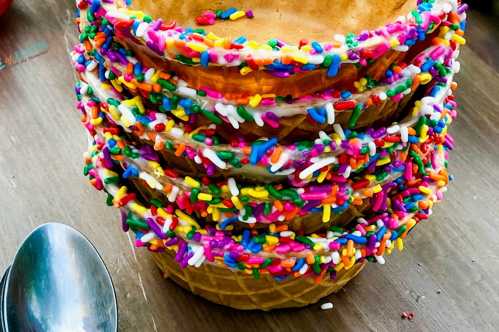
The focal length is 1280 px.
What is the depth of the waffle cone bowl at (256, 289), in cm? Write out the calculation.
Edge pixels: (149, 253), (365, 267)
True size ≈ 7.1 cm
Size in pixels = √((365 − 149)² + (267 − 253)²) = 216 px
Depth = focal length × true size / size in pixels = 1280 × 7.1 / 216 = 42.1 cm
